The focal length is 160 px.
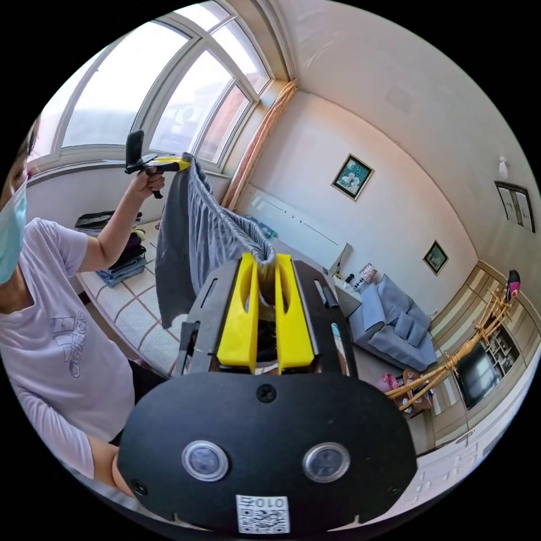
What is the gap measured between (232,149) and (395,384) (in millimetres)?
3605

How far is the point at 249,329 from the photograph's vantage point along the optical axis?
0.227 feet

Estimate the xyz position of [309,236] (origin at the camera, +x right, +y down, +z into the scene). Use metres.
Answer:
(0.566, -0.495, 2.214)

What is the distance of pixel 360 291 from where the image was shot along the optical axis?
7.295 feet

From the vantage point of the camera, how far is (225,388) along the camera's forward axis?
0.044m

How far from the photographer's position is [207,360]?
0.188 ft

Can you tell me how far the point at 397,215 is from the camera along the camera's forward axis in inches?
71.43

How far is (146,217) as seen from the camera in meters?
1.050

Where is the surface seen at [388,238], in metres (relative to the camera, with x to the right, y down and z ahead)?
(1.764, -0.485, 1.973)

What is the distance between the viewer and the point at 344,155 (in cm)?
172.4

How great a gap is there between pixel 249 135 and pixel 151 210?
5.394 feet

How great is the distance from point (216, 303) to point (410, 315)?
3.175 metres

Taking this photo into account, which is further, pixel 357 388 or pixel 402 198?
pixel 402 198

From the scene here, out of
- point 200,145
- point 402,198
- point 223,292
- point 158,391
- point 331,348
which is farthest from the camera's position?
point 402,198

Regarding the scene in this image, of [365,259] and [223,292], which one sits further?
[365,259]

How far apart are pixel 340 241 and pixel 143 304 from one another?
2.327 metres

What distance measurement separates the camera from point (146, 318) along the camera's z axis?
552 millimetres

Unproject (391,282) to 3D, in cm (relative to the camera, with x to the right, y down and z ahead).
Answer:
(189.7, 17.1, 205.6)

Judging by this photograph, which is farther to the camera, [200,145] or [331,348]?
[200,145]

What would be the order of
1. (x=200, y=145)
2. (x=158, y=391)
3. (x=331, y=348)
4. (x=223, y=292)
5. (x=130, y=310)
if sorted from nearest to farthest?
(x=158, y=391) → (x=331, y=348) → (x=223, y=292) → (x=130, y=310) → (x=200, y=145)

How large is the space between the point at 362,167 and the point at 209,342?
8.404 ft

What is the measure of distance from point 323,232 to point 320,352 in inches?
91.28

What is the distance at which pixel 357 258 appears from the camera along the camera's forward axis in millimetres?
2197
